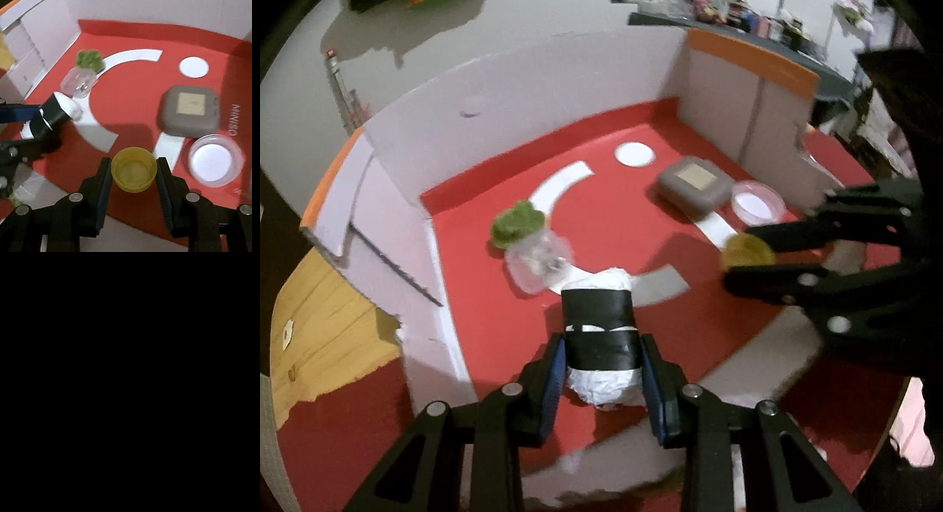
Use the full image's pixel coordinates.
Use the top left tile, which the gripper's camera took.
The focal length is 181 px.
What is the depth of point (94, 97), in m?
0.184
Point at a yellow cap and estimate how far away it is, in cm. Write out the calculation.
Location: (134, 169)
Opposite edges: (133, 146), (133, 193)
Span in pixels = 193 - 146 = 47 px
Physical span ≈ 3.0 cm
Distance = focal length × physical span / span in pixels = 181 × 3.0 / 47 = 11.6 cm
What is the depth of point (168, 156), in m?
0.136
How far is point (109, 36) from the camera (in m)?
0.236
